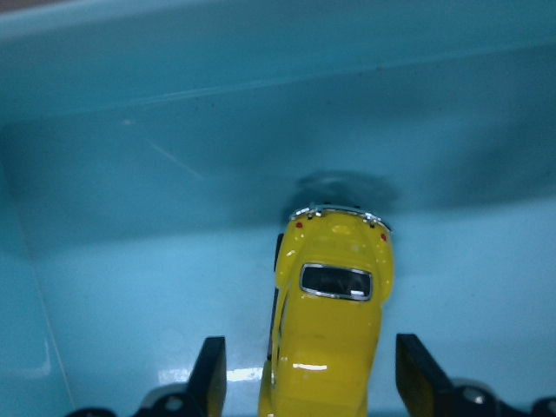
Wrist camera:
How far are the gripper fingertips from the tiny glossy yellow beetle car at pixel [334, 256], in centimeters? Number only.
4.9
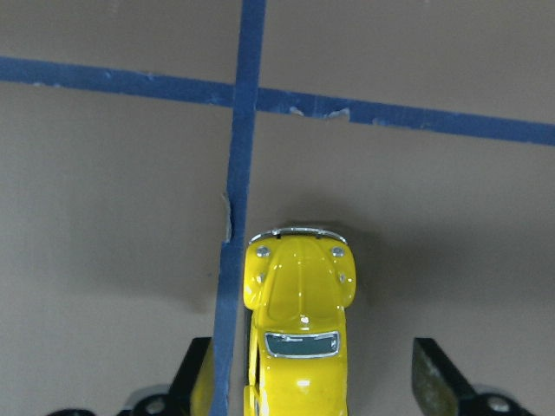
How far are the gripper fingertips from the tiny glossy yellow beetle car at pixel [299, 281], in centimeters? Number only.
3.0
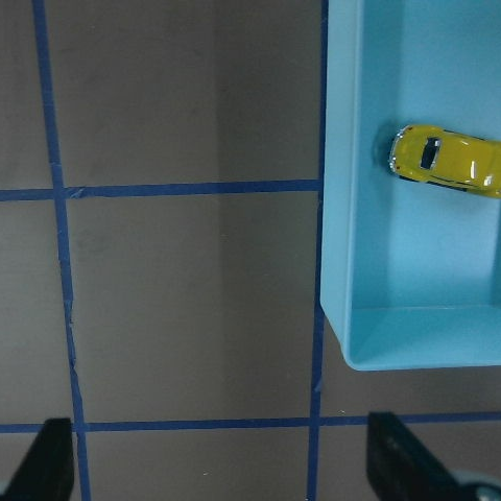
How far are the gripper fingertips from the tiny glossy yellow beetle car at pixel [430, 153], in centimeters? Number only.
33.0
